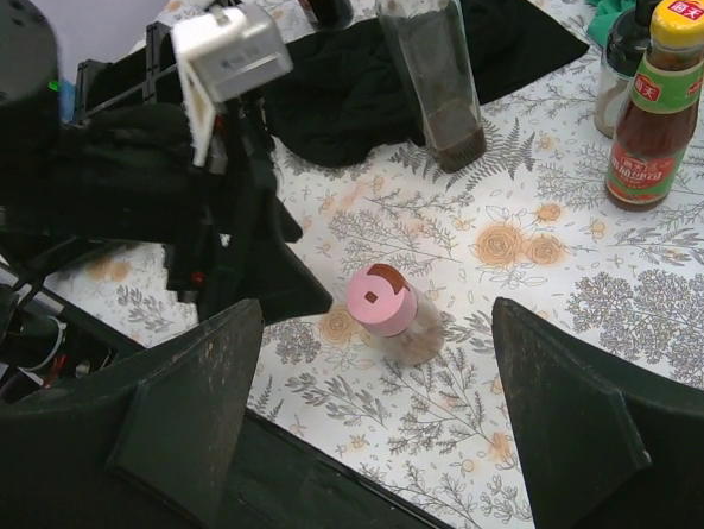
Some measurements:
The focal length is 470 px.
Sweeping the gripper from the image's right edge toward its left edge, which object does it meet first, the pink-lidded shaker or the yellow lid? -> the yellow lid
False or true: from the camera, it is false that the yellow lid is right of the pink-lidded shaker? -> false
